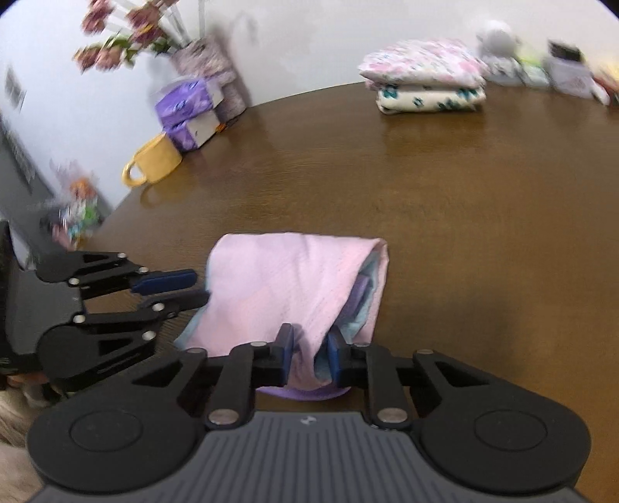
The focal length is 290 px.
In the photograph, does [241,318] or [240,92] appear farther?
[240,92]

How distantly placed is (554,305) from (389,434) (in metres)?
0.175

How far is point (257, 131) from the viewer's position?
52.4cm

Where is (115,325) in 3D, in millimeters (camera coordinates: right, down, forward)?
(-135, 44, 164)

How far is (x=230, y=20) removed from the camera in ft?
1.720

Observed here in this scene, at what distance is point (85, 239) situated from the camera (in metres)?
1.545

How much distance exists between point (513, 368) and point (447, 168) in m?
0.211

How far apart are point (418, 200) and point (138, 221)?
0.458 metres

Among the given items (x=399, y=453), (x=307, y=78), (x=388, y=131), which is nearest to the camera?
(x=399, y=453)

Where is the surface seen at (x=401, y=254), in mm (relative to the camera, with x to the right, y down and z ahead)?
(71, -6, 216)

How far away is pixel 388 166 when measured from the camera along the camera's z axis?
298 millimetres

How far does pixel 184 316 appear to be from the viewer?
0.829ft

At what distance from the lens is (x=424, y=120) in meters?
0.346

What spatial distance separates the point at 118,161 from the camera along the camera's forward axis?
1.156 meters

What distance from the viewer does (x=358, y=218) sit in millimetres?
259

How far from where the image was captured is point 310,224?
10.85 inches

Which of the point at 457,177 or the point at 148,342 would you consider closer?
the point at 148,342

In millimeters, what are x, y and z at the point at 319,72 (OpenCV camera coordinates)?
(24, -457, 590)

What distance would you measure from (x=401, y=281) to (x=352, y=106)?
392 mm

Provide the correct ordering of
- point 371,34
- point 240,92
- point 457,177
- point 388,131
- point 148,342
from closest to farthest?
point 148,342
point 457,177
point 388,131
point 371,34
point 240,92

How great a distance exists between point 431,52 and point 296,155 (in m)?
0.254

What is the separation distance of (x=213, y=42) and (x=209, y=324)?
697 millimetres
